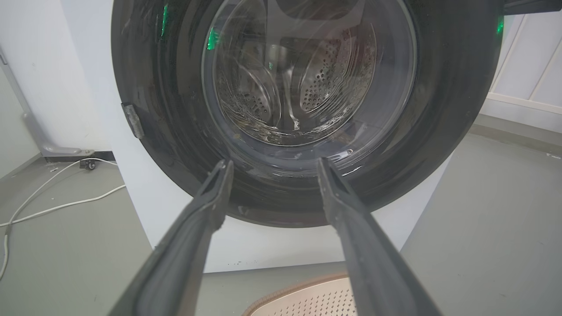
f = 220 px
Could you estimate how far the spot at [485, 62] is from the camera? ~27.1 cm
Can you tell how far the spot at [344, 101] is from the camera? ~39.4 cm
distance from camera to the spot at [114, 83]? ~28.0 cm
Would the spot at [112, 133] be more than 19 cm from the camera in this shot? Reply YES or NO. YES
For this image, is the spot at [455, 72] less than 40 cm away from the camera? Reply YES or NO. YES
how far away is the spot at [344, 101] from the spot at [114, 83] ~35.4 cm
